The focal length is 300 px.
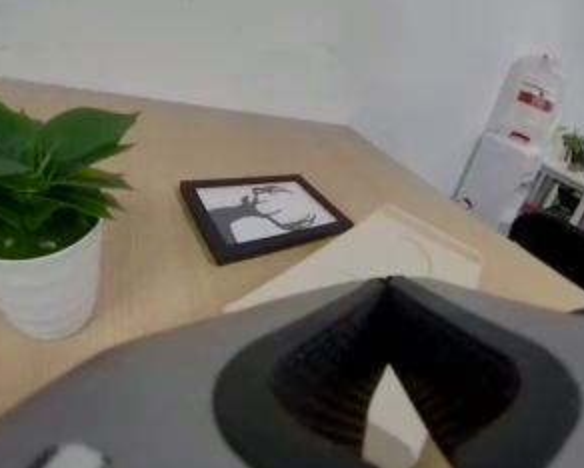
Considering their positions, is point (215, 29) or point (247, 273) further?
point (215, 29)

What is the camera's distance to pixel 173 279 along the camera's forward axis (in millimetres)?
319

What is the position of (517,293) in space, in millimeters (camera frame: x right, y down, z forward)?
(332, 113, 397)

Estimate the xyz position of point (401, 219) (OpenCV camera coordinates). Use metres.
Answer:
(0.133, -0.014, 0.362)

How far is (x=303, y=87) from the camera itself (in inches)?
32.04

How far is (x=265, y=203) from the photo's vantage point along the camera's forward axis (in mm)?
455

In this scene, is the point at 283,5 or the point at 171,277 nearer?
the point at 171,277

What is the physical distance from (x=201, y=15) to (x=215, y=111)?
0.799ft

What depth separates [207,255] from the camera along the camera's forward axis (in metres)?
0.359

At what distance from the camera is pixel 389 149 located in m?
1.096

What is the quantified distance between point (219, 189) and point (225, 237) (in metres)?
0.105

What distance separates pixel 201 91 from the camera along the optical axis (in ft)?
2.385

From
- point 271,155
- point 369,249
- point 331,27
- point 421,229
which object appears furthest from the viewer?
point 331,27

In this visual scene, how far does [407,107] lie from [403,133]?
0.112 meters

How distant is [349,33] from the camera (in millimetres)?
739

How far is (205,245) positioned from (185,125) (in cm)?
37.4

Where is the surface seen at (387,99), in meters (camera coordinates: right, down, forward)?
(0.322, -0.464, 0.941)

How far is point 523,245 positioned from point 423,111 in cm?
63.4

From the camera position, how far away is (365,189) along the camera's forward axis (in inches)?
23.41

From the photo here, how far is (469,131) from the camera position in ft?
4.002

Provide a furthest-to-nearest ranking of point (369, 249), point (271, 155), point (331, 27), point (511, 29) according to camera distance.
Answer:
point (511, 29) > point (331, 27) > point (271, 155) > point (369, 249)

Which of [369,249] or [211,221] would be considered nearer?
[369,249]

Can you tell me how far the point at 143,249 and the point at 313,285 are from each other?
197mm
